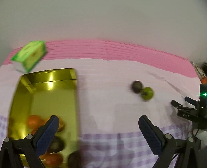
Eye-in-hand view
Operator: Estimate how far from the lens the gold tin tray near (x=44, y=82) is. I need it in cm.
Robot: 24.6
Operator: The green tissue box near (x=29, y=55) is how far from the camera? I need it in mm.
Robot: 245
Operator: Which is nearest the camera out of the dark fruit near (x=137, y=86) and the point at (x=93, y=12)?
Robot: dark fruit near (x=137, y=86)
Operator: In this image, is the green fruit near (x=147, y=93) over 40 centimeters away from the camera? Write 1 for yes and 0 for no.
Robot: 0
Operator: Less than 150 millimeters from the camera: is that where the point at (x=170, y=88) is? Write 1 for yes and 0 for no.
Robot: 0
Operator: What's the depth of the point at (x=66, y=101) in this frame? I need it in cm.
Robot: 22.6
